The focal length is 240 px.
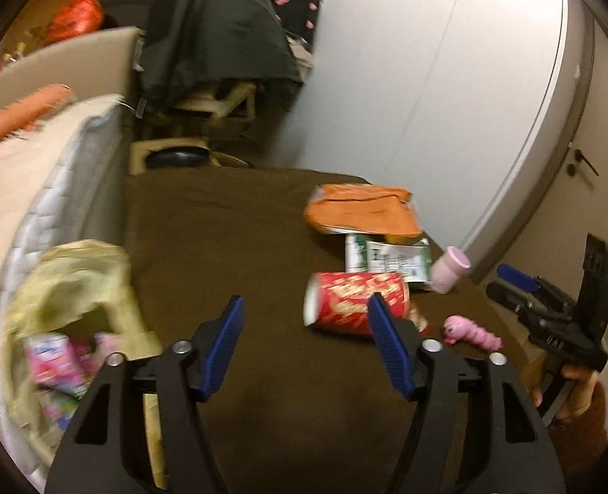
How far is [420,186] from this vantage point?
688 millimetres

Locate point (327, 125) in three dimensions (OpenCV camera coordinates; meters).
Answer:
(0.109, -0.572, 1.044)

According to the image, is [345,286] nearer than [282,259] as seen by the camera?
Yes

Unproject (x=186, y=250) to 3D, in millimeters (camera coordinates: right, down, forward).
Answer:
(-124, 5, 236)

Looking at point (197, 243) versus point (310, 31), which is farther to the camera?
point (310, 31)

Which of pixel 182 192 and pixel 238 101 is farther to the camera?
pixel 238 101

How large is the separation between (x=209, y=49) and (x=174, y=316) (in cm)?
83.1

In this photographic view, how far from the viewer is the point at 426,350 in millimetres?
66

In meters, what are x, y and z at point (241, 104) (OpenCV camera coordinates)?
(-0.271, -0.615, 0.898)

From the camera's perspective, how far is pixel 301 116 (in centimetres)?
121.8

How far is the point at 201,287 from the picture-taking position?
8.35 inches

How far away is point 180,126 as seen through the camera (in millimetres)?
1124

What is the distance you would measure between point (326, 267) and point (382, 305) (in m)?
0.20

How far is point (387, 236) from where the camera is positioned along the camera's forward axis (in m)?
0.28

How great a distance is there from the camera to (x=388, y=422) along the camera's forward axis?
0.17 m

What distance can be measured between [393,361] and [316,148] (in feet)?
3.92

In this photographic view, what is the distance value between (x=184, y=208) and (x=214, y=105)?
77.1 centimetres

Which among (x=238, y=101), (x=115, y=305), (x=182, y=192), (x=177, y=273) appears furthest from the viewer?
(x=238, y=101)

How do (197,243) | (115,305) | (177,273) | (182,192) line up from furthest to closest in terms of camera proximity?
(182,192)
(197,243)
(177,273)
(115,305)

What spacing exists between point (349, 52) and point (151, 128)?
119.0 cm

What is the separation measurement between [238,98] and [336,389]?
1000 millimetres

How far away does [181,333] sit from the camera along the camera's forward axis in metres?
0.17

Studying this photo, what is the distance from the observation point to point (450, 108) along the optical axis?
1.725 feet
